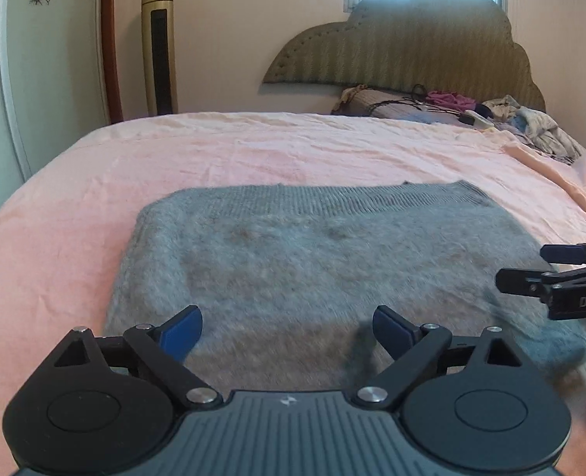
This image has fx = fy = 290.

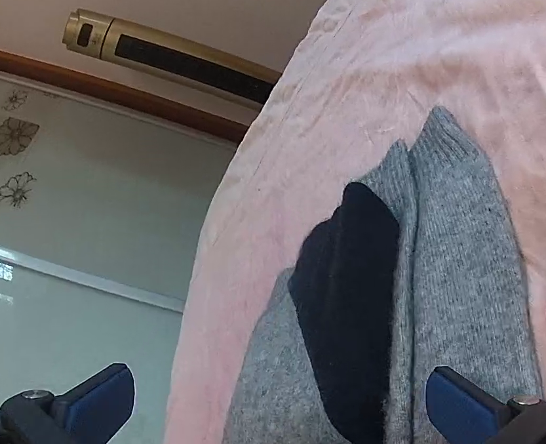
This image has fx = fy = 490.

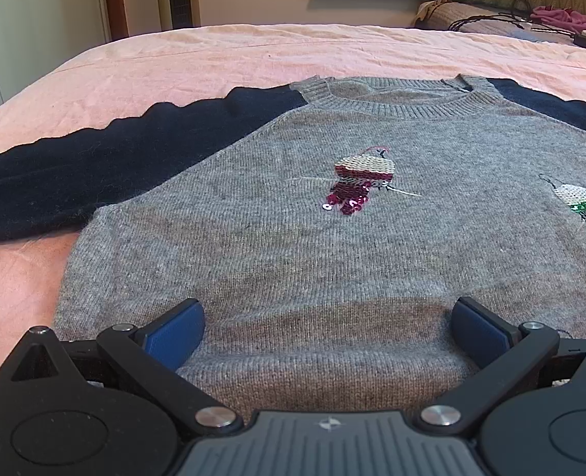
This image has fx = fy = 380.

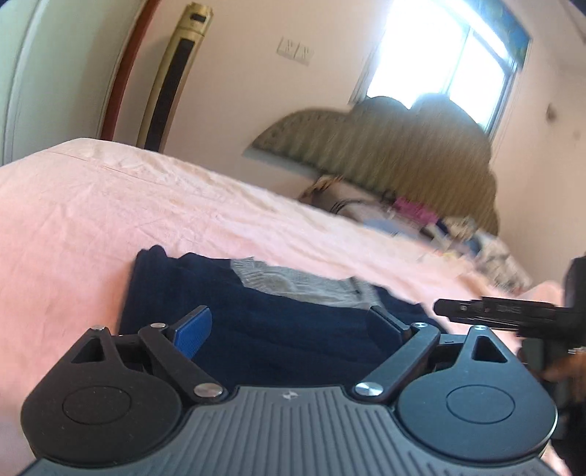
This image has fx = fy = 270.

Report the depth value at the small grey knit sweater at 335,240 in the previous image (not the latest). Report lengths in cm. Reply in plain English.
The depth is 16.9 cm.

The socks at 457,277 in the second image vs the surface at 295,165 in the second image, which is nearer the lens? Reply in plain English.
Looks like the socks at 457,277 in the second image.

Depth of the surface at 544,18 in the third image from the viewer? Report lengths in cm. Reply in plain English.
I'd estimate 98.5 cm.

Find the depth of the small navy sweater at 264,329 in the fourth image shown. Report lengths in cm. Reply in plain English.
20.8 cm, roughly.

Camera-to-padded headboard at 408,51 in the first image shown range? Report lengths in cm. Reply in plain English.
Close to 113.1 cm.

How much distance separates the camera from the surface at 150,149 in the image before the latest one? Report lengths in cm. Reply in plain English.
I'd say 23.3 cm.

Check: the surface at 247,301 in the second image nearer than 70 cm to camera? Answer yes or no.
yes

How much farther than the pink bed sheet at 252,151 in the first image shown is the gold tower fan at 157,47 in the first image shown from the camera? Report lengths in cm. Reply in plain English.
Around 43.0 cm, I think.

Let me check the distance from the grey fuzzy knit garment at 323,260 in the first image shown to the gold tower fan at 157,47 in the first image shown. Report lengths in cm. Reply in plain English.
Looks like 110.0 cm.

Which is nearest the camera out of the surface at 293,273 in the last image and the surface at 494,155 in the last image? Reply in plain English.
The surface at 293,273 in the last image is in front.

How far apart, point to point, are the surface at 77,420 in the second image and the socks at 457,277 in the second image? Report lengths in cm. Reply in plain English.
That's roughly 13.4 cm.

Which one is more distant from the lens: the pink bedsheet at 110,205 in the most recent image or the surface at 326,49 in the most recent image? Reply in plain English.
The surface at 326,49 in the most recent image is further.

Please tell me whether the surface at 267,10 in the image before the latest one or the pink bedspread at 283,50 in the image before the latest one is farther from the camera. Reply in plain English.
Probably the surface at 267,10 in the image before the latest one.

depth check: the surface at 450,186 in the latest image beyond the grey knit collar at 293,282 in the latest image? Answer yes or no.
yes

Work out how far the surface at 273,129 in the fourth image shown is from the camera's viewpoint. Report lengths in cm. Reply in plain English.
118.4 cm.

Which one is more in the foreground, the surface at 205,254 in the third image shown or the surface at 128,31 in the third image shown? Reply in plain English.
The surface at 205,254 in the third image shown is closest.

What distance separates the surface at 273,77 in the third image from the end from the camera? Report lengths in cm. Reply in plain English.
Roughly 133.2 cm from the viewpoint.

